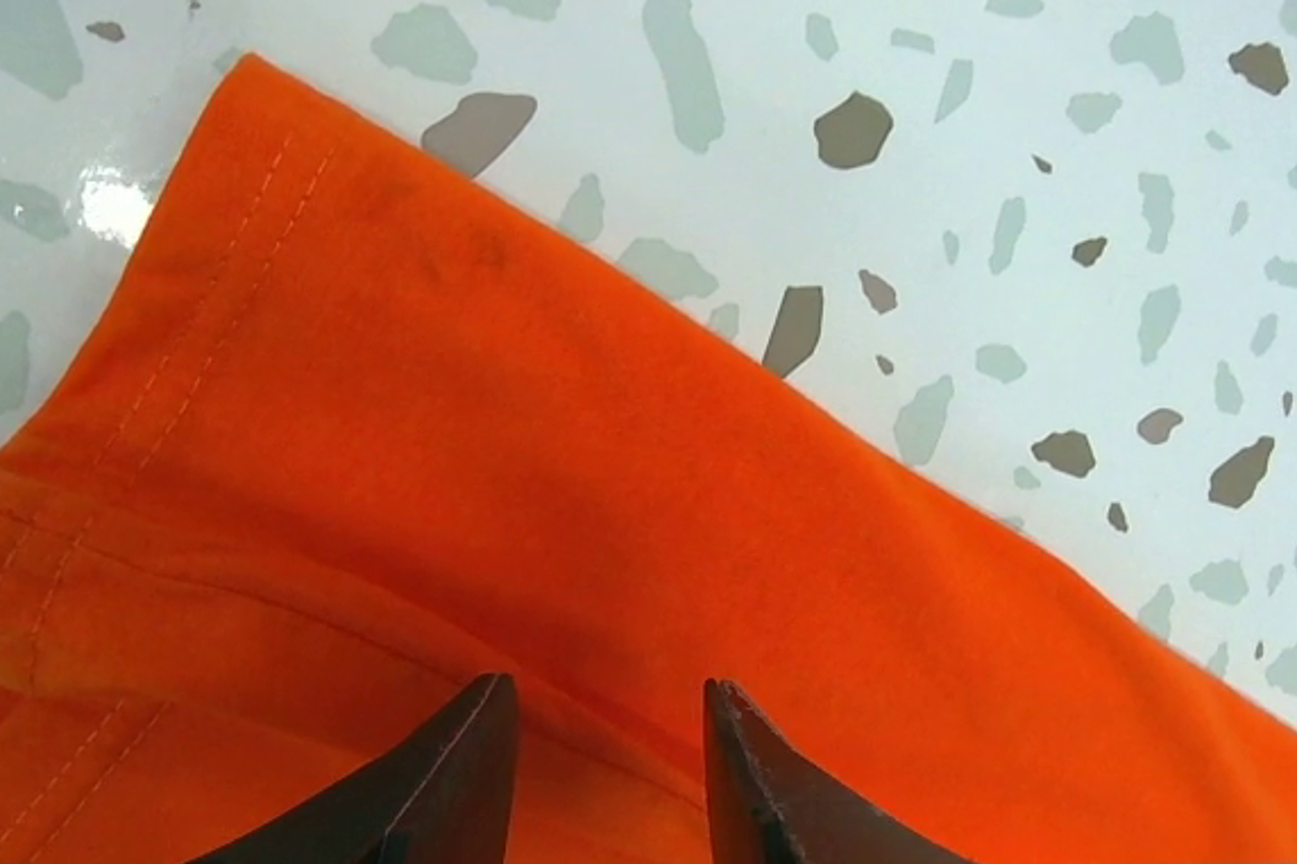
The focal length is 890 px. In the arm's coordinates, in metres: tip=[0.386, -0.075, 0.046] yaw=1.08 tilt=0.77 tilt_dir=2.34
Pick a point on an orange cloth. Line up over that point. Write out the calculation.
Orange cloth: pixel (373, 447)
Going straight down, the gripper lands at: (572, 659)
Error right in the picture ≈ -0.036 m
Error up in the picture ≈ 0.042 m
Picture right, in the arm's axes = (cos(yaw), sin(yaw)) = (cos(1.08), sin(1.08)) = (0.471, 0.882)
Picture up, in the arm's axes = (-sin(yaw), cos(yaw)) = (-0.882, 0.471)
Move = error right × picture right + error up × picture up = -0.036 × (0.471, 0.882) + 0.042 × (-0.882, 0.471) = (-0.054, -0.012) m
Goal = tip + move = (0.386, -0.075) + (-0.054, -0.012) = (0.332, -0.087) m
Distance to move = √((-0.054)² + (-0.012)²) = 0.055 m
Lined up to begin with (within 0.02 m)? 0.055 ≥ 0.02, so no
